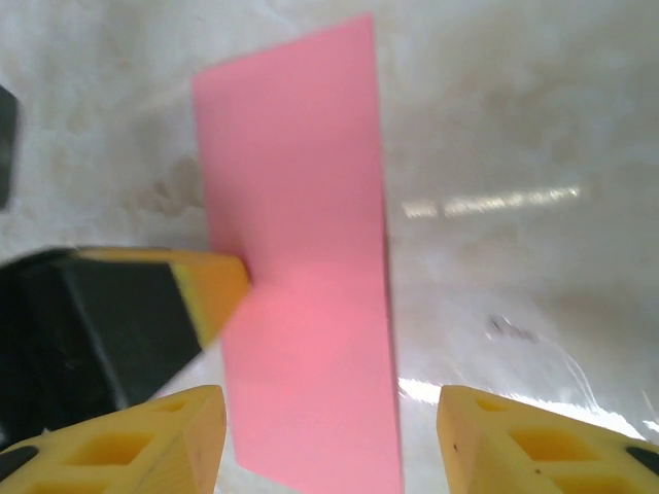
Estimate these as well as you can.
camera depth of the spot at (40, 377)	123 mm
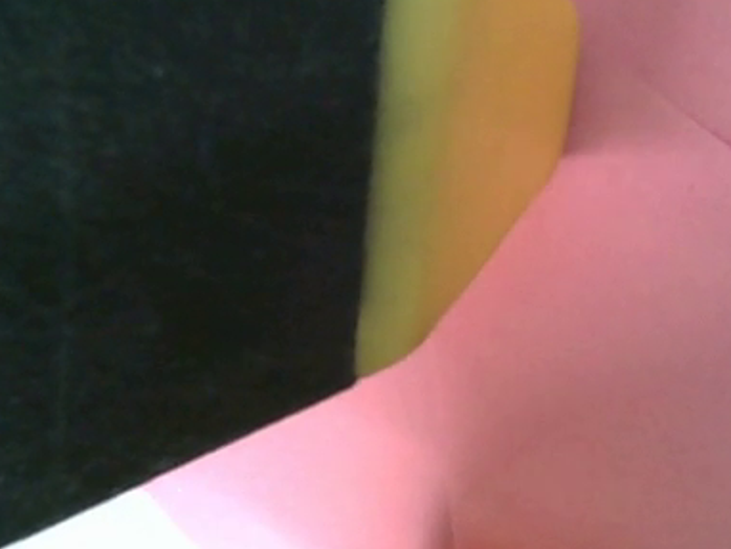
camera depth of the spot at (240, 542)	114 mm
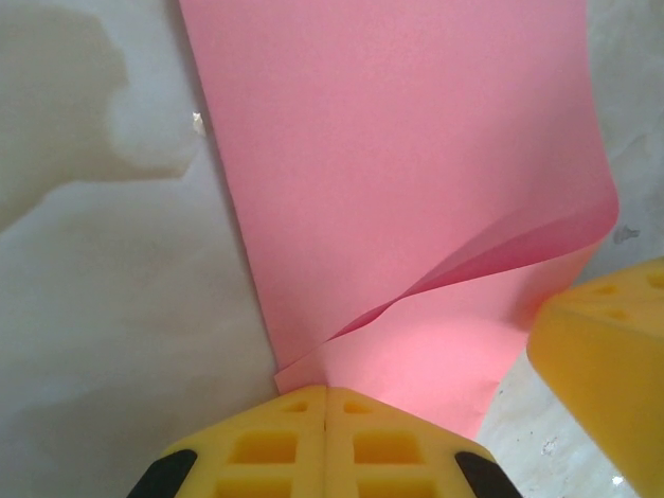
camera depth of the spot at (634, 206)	134 mm
